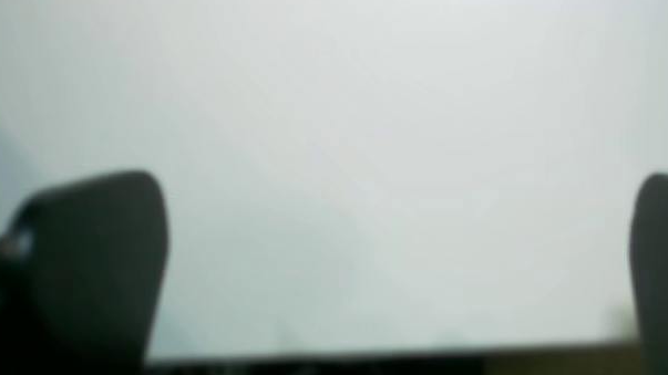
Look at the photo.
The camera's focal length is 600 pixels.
Query: the depth at the point at 504,278?
[1] 0.669 m
[2] 0.166 m
[3] 0.083 m
[4] 0.334 m
Result: 2
Query: What depth does the camera see the point at 494,132 at?
[1] 0.106 m
[2] 0.165 m
[3] 0.259 m
[4] 0.405 m
Result: 2
Query: Depth of the point at 54,112 from the viewer?
[1] 0.337 m
[2] 0.217 m
Result: 2
